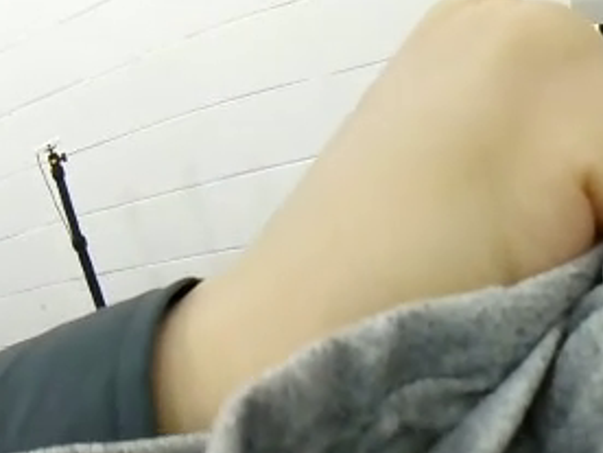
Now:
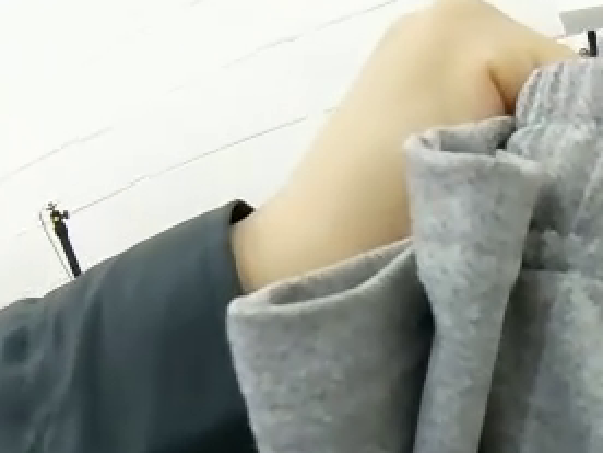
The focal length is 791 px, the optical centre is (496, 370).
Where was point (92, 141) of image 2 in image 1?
[95, 85]
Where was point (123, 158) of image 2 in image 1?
[124, 105]
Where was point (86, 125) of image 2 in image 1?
[89, 69]
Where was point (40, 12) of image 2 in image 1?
out of view
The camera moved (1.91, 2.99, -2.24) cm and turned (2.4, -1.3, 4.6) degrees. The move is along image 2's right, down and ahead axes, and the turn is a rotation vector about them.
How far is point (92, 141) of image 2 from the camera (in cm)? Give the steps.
In image 1: (95, 85)
Lens distortion: too large to triangulate
Estimated depth ≈ 185.7 cm
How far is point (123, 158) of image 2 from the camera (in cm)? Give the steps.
In image 1: (124, 105)
Lens distortion: too large to triangulate
Estimated depth ≈ 186.0 cm
